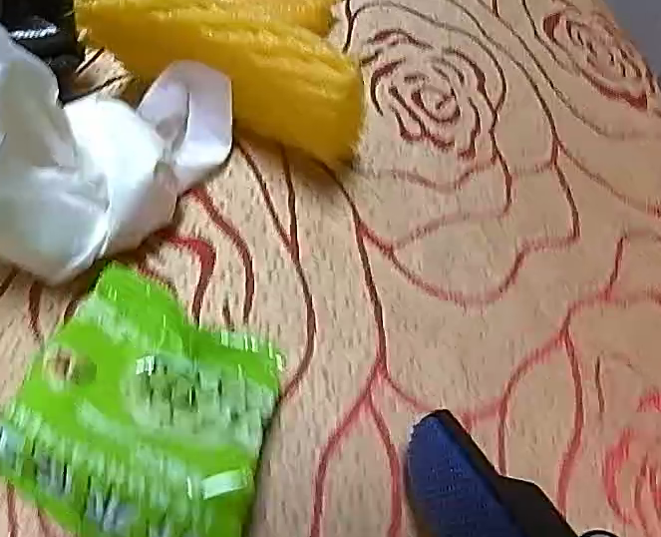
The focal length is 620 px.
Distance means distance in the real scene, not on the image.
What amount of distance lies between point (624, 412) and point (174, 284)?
0.392ft

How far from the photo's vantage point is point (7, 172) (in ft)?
0.345

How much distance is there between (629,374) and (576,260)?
0.036 meters

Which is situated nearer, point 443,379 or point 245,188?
point 443,379

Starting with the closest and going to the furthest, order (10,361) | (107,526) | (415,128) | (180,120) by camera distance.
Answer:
(107,526) → (10,361) → (180,120) → (415,128)

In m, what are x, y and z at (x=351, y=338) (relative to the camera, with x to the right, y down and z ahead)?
(0.005, 0.016, 0.144)

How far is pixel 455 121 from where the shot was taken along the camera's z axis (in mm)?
191

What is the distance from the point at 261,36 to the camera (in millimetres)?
136

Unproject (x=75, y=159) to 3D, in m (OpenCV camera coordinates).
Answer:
(-0.054, -0.024, 0.123)

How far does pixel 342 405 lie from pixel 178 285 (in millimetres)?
49

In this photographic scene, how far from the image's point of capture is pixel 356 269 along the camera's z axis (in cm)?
15.5

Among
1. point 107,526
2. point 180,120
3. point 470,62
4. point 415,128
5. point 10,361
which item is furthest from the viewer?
point 470,62

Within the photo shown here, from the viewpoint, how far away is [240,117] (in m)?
0.161

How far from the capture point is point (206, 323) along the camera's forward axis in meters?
0.141

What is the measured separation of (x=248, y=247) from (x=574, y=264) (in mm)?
92

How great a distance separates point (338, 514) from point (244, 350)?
0.040m

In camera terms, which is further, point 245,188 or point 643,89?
point 643,89

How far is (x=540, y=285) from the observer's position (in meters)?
0.160

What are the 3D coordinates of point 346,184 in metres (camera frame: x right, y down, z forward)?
(0.005, -0.023, 0.170)

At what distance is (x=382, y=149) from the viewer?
18.0cm

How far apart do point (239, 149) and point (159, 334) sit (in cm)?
7.0

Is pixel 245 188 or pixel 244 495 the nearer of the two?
pixel 244 495

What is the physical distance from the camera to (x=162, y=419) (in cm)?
10.7
